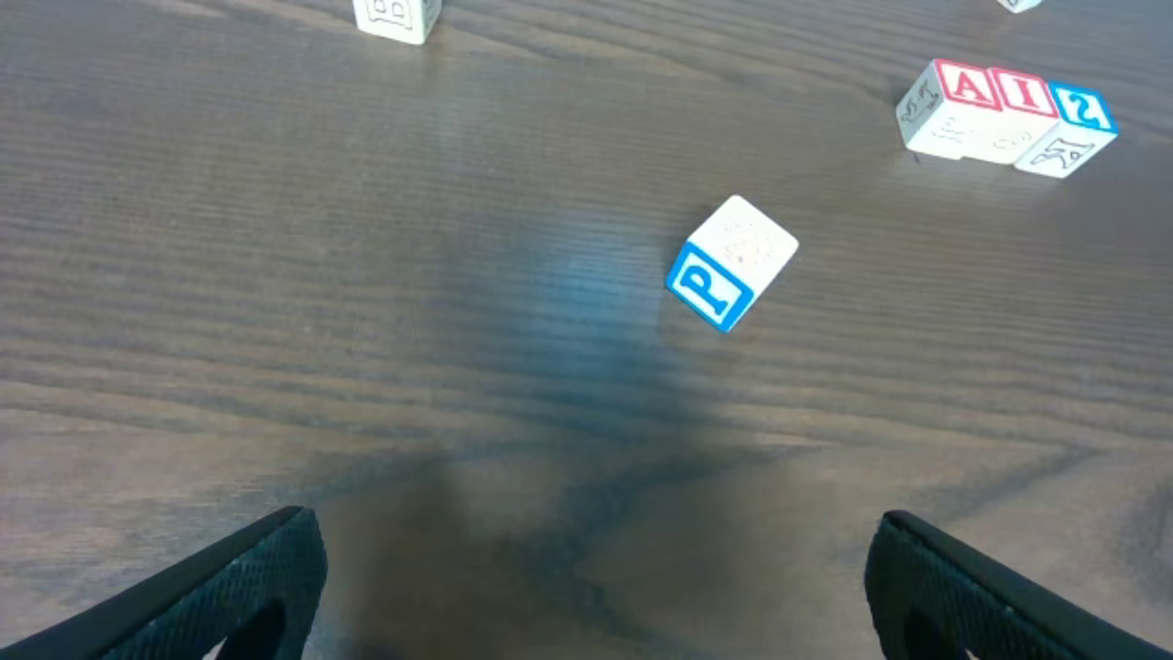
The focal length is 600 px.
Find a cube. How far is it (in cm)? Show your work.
Location: (739, 250)
Endpoints: (691, 307), (765, 216)
Span in the image = √((765 − 691)² + (307 − 216)²) = 117 px
Actual span ≈ 4.1 cm
Distance = focal length × actual span / span in the image = 600 × 4.1 / 117 = 21.0 cm
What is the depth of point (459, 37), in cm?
27.0
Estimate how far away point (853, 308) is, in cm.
23.7
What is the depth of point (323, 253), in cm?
20.6
